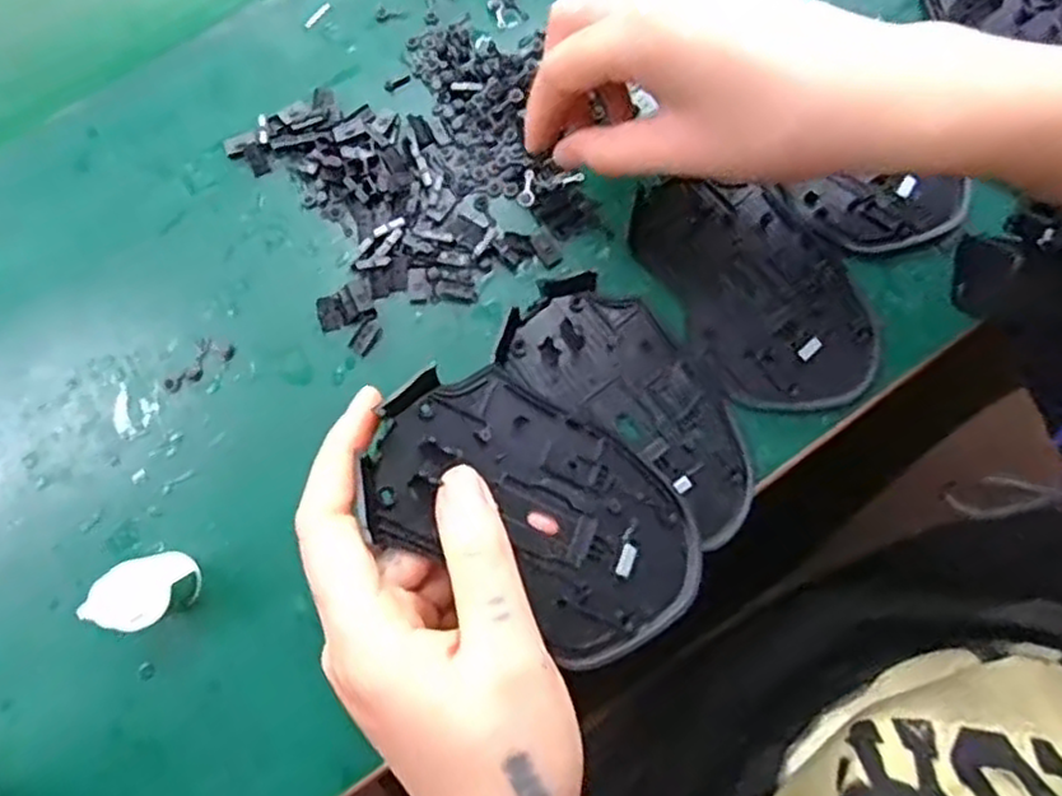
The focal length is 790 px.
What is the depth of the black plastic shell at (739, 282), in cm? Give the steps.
Opposite edges: (676, 179), (831, 411)
Physical size ≈ 11.6 cm
Size in pixels = sqrt((831 - 676)^2 + (411 - 179)^2) = 279 px
Distance = focal length * physical size / size in pixels = 790 * 11.6 / 279 = 32.8 cm
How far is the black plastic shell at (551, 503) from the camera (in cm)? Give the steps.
Opposite edges: (379, 416), (686, 614)
Physical size ≈ 12.0 cm
Size in pixels = sqrt((686 - 379)^2 + (614 - 416)^2) = 365 px
Distance = focal length * physical size / size in pixels = 790 * 12.0 / 365 = 26.0 cm
